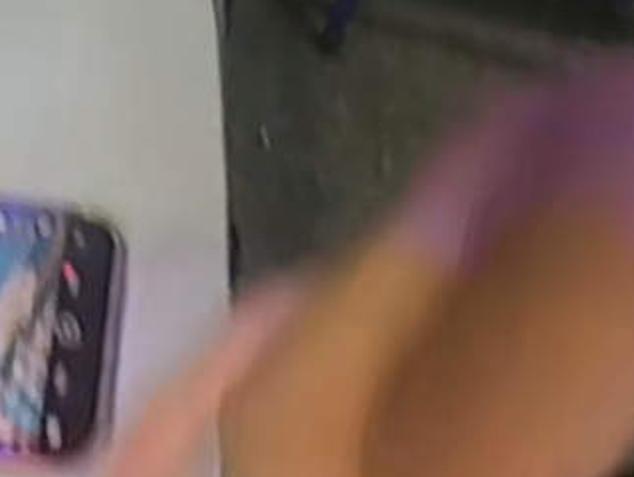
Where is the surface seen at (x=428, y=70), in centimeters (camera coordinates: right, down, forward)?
(14.0, -21.1, 156.3)

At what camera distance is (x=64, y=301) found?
0.334 m

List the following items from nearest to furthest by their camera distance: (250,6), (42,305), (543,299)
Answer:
(543,299) < (42,305) < (250,6)

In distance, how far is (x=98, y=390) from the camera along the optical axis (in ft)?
1.065

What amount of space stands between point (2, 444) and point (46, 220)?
68 millimetres

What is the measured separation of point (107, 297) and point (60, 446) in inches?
1.78

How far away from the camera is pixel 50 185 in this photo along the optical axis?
0.365m

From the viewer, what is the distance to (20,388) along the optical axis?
12.59 inches

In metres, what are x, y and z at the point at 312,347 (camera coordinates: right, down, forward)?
(-0.001, 0.012, 0.143)

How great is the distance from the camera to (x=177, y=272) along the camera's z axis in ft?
1.141

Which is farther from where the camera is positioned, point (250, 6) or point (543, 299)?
point (250, 6)

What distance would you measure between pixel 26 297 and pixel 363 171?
1.091 m

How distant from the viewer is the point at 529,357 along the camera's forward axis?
130 mm

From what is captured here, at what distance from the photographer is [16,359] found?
1.063 feet

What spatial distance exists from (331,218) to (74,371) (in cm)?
104.9

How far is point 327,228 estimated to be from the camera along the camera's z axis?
1.364 metres

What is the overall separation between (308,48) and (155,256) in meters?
1.104

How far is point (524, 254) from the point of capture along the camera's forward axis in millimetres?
135

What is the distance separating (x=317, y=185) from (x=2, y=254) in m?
1.044

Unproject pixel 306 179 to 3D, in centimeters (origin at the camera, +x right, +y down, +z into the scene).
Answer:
(-1.2, -6.6, 137.6)

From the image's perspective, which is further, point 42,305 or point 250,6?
point 250,6

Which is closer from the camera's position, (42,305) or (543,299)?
(543,299)

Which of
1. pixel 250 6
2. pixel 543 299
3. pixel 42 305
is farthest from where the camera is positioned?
pixel 250 6
